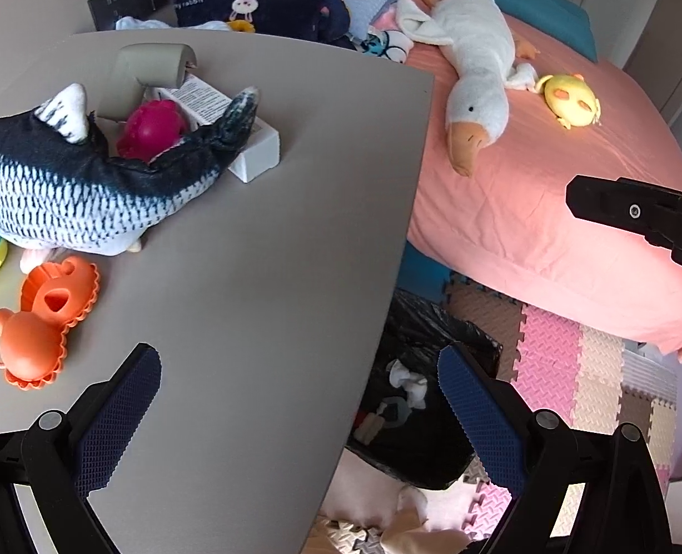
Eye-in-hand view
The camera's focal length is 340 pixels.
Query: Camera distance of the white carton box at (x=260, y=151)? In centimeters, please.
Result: 18.1 cm
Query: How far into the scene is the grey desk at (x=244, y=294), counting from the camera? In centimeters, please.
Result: 16.5 cm
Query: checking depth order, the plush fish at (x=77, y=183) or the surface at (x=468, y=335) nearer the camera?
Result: the plush fish at (x=77, y=183)
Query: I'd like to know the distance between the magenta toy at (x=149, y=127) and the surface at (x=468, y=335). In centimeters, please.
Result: 75.7 cm
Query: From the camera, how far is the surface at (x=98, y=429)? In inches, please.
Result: 2.5 in
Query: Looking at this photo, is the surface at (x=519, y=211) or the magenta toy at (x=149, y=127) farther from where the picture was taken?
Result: the surface at (x=519, y=211)
